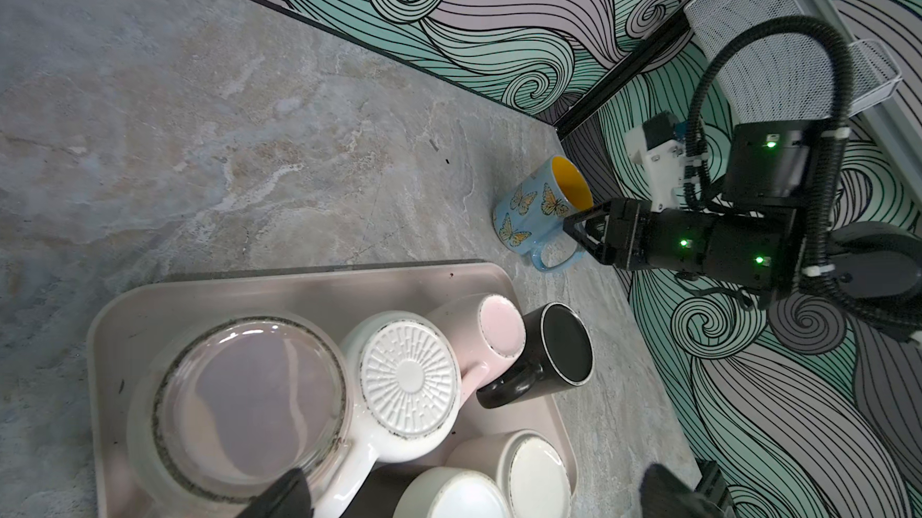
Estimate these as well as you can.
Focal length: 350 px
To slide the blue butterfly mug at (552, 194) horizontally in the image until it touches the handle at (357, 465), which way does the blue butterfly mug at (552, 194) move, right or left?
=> left
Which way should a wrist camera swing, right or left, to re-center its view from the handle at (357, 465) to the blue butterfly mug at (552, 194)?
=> right
